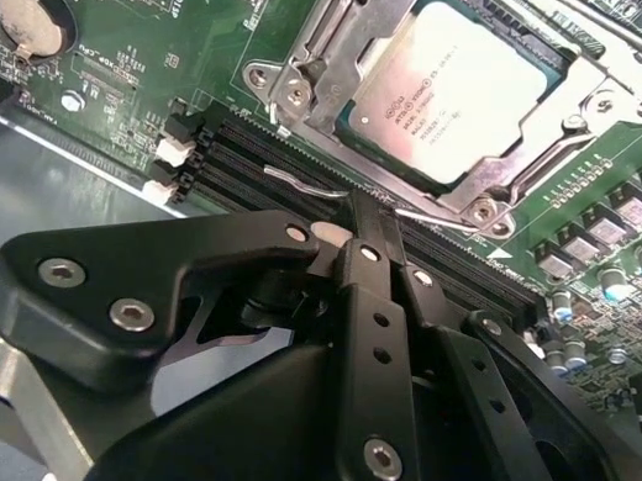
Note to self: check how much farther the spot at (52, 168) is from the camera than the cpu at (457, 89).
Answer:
My estimate is 4.3 cm.
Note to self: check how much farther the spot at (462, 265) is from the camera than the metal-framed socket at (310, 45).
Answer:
My estimate is 4.5 cm.
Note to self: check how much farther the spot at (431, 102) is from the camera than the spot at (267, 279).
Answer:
My estimate is 2.9 cm.
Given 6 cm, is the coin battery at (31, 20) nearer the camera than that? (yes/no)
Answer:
No
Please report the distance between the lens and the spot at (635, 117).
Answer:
Somewhere near 13.1 cm.
